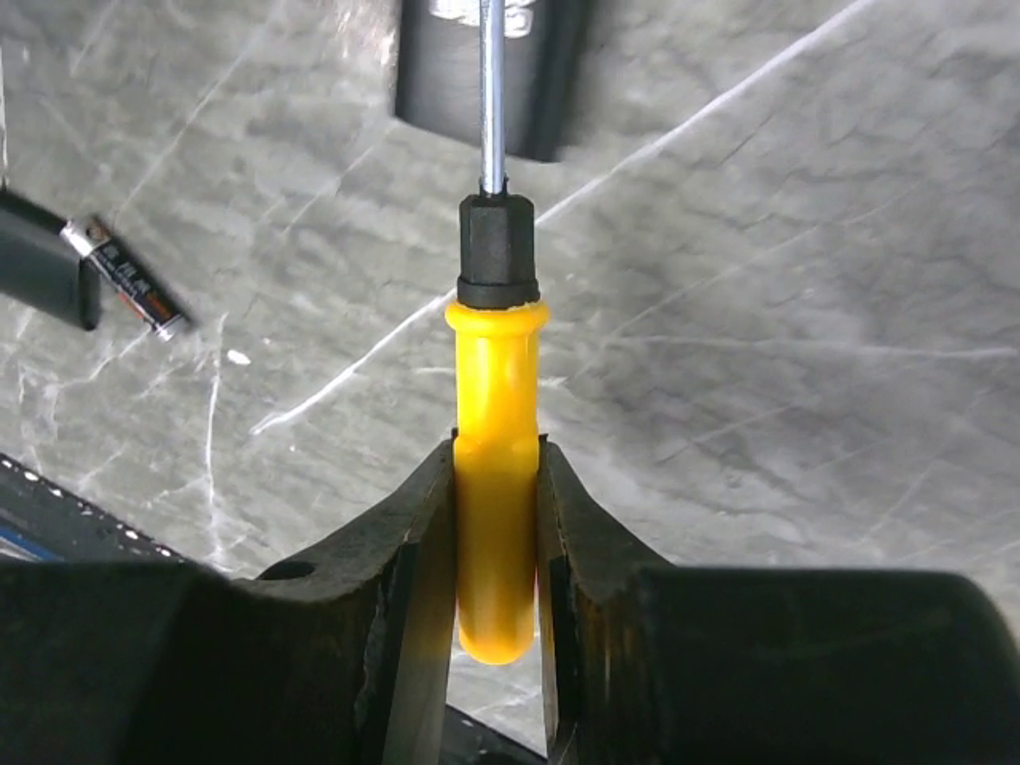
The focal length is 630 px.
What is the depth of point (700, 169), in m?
0.136
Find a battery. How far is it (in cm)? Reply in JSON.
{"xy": [104, 251], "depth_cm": 18.6}
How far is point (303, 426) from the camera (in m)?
0.215
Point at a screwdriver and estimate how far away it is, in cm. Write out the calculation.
Pixel: (498, 314)
Endpoints: (455, 332), (537, 332)
Size in pixels = 537 − 455 = 82 px
True size ≈ 1.5 cm
Depth = focal length × true size / size in pixels = 630 × 1.5 / 82 = 11.5 cm
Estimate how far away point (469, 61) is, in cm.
13.7
